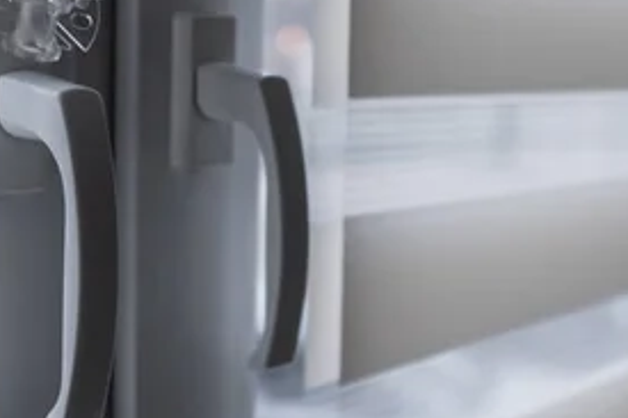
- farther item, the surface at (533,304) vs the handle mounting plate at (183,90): The surface at (533,304)
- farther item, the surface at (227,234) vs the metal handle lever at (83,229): The surface at (227,234)
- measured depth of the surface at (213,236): 22.0 inches
